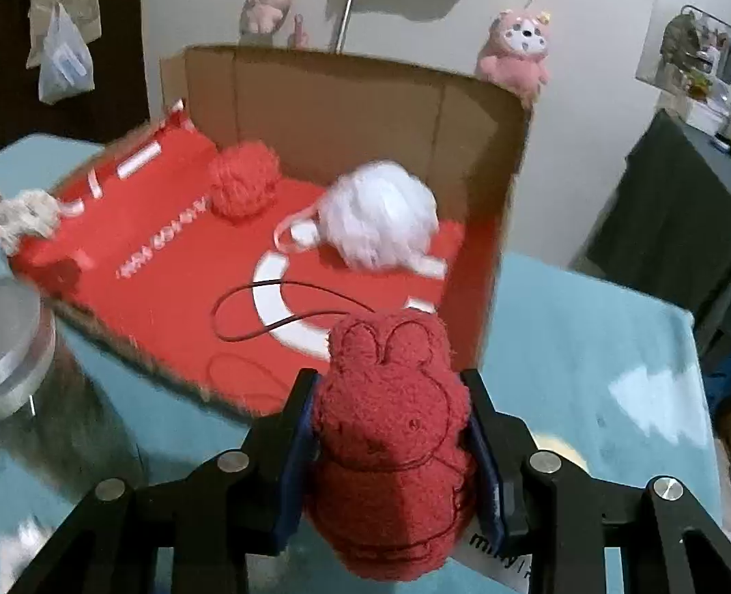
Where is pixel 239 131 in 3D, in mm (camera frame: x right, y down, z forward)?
(-135, -173, 407)

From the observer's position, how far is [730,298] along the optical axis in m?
0.465

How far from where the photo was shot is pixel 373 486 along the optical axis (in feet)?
0.269

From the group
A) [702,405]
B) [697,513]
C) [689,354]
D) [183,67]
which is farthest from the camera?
[183,67]

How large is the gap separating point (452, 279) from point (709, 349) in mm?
646

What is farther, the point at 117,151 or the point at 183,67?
the point at 183,67

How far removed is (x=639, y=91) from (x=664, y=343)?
95.7cm

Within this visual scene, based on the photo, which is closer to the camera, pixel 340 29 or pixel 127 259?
pixel 127 259

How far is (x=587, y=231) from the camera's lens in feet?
3.936

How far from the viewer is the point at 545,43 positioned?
849 millimetres

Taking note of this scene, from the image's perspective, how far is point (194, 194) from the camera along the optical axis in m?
0.396

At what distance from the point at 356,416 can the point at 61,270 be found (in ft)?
1.068

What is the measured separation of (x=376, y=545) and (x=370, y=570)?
1.2 cm

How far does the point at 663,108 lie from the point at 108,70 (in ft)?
6.141

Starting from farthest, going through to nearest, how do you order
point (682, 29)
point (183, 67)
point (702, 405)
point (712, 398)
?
point (712, 398), point (682, 29), point (183, 67), point (702, 405)

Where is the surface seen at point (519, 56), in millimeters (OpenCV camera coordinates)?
(380, -597, 875)

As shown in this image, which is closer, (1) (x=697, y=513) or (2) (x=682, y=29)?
(1) (x=697, y=513)

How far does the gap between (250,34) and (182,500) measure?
4.838 ft

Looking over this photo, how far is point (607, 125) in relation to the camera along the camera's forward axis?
969 millimetres

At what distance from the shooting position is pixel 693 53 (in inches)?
28.36

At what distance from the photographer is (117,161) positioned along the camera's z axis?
340 millimetres

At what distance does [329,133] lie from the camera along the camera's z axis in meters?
0.376

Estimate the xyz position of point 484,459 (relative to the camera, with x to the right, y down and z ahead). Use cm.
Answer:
(2.4, 3.3, 7.9)
